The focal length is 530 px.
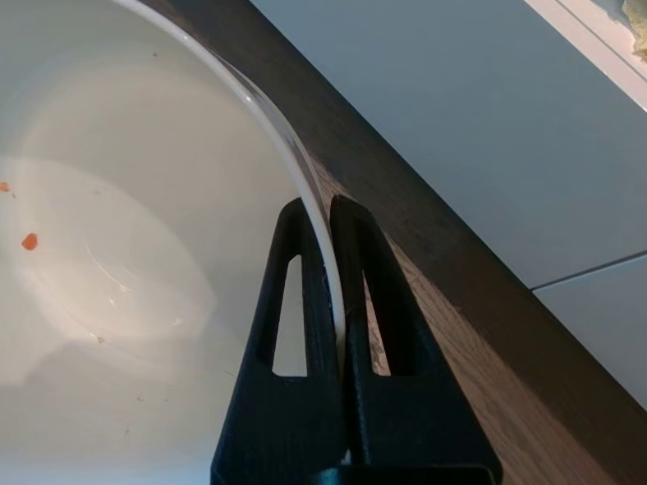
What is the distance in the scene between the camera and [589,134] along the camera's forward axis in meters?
0.414

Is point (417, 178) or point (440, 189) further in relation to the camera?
point (417, 178)

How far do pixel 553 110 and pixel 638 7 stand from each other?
0.085m

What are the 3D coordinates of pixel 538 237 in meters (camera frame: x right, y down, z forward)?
(0.221, -0.005, 0.563)

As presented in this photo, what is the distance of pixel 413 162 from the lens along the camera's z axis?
2.178 ft

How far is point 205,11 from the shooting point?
2.707 ft

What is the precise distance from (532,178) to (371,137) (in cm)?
34.1

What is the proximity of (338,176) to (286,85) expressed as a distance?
0.168m

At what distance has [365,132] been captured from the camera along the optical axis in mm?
807

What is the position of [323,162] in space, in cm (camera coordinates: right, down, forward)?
(-0.2, -11.9, 78.0)

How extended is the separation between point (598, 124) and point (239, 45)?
0.578 metres

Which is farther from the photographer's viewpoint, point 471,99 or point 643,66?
point 471,99

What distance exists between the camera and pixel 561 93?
0.407m

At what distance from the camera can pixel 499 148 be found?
50.8 cm

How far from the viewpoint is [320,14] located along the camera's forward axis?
1.949 ft

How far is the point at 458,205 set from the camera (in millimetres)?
648

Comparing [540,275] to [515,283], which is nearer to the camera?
[540,275]

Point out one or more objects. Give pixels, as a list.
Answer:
- dish (28, 235)
